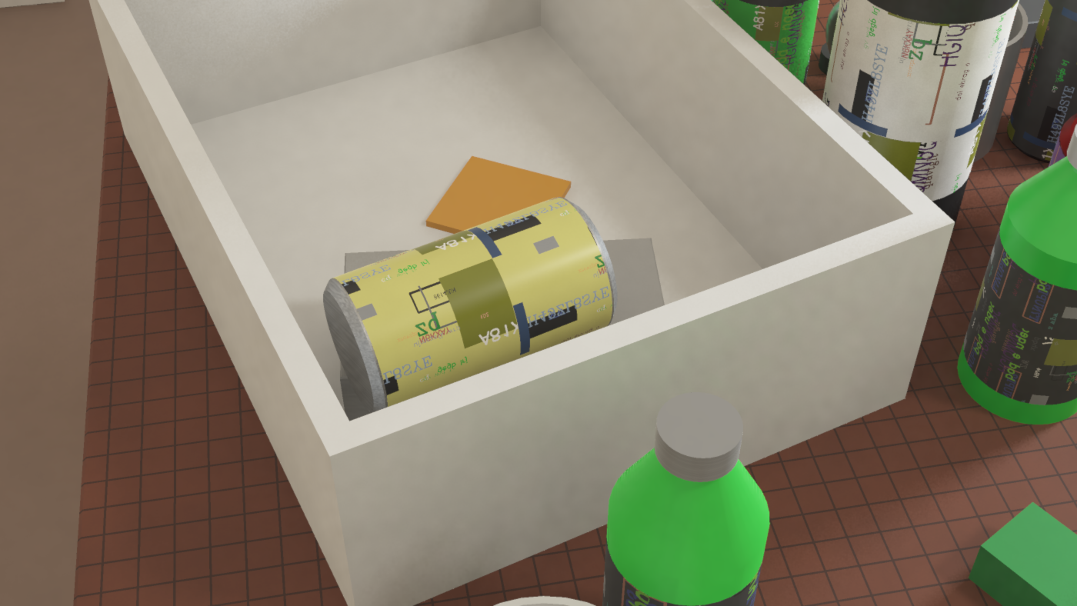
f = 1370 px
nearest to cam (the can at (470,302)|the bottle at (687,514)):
the bottle
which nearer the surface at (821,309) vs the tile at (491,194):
the surface at (821,309)
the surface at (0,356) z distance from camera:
1.77 m
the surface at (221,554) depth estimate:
0.63 m
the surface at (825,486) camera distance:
0.66 m
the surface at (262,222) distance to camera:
0.79 m
